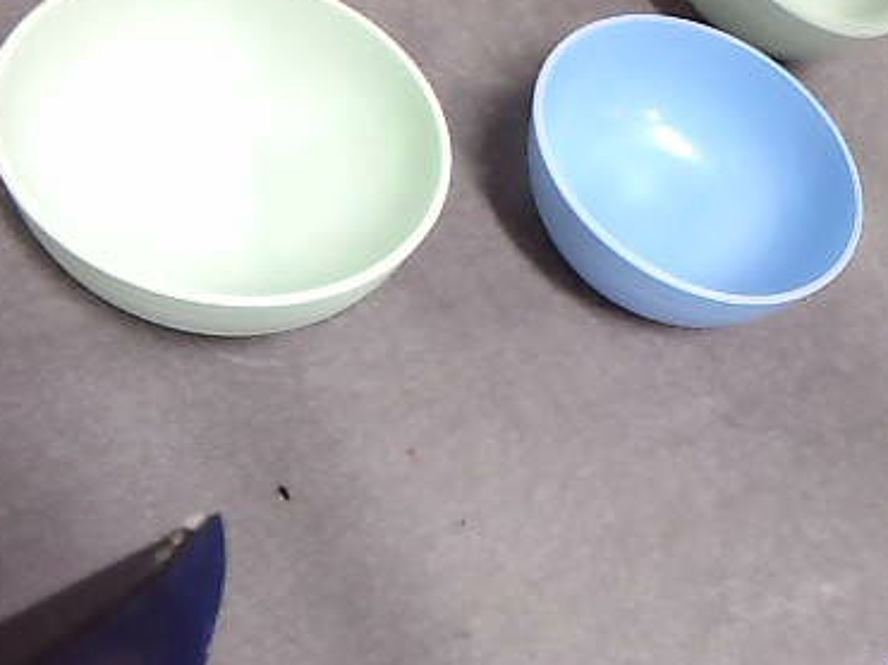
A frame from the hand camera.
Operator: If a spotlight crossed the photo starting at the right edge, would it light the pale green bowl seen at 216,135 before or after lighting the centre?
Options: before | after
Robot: after
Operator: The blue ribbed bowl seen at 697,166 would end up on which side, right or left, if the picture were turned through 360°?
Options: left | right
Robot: right
